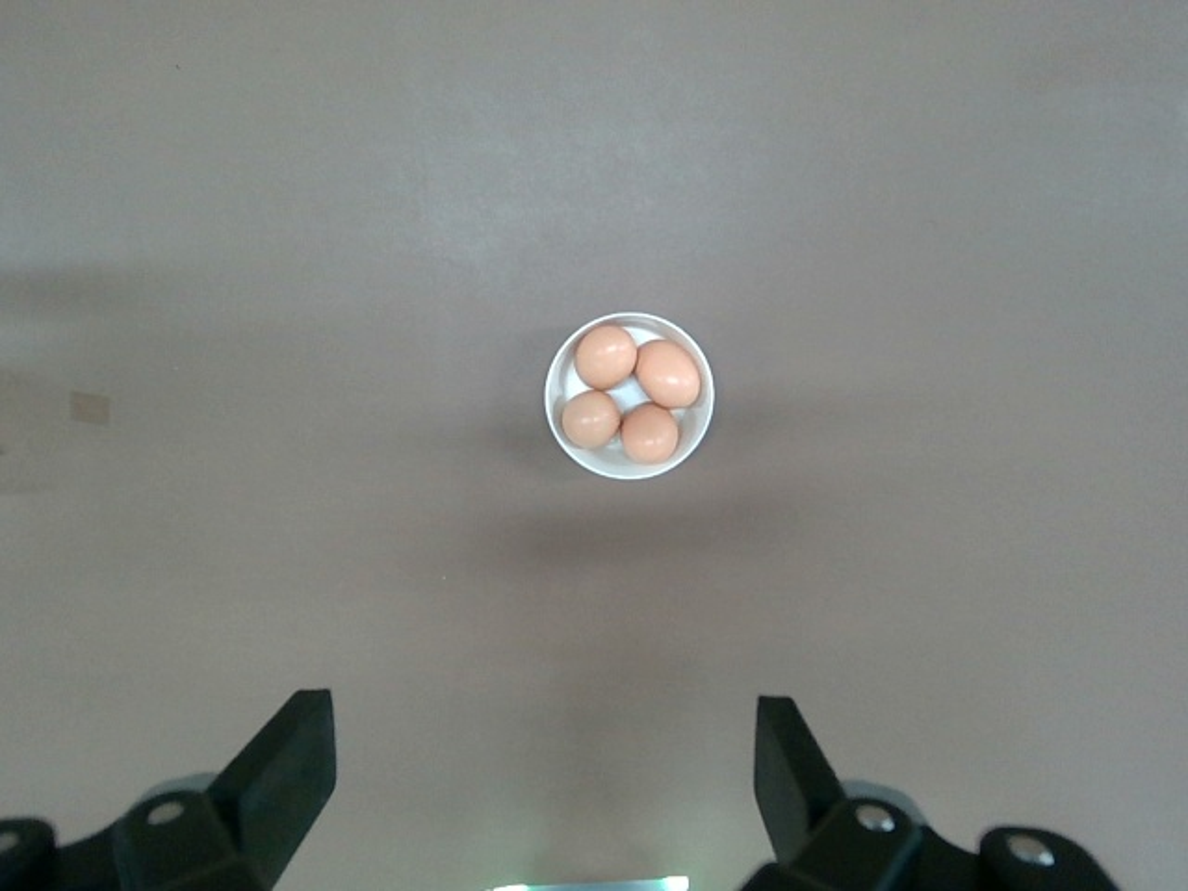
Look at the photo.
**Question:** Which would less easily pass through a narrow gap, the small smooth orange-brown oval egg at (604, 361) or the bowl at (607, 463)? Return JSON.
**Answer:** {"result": "the bowl"}

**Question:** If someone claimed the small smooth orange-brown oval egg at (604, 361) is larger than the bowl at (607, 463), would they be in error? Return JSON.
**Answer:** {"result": "yes"}

